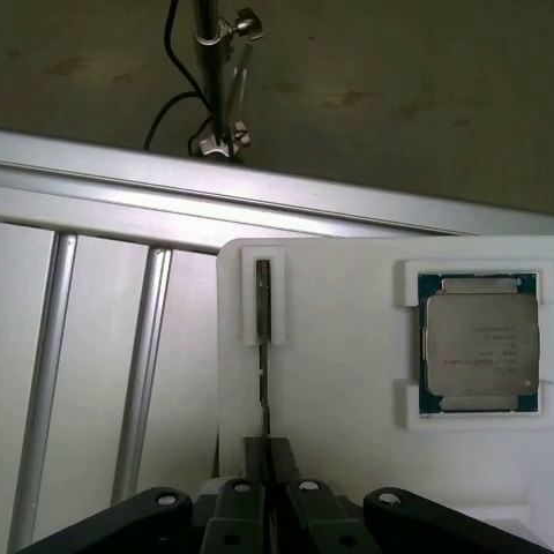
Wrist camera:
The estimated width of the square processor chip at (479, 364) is 4.4 centimeters.
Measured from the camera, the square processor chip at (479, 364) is 16.7 centimeters away.
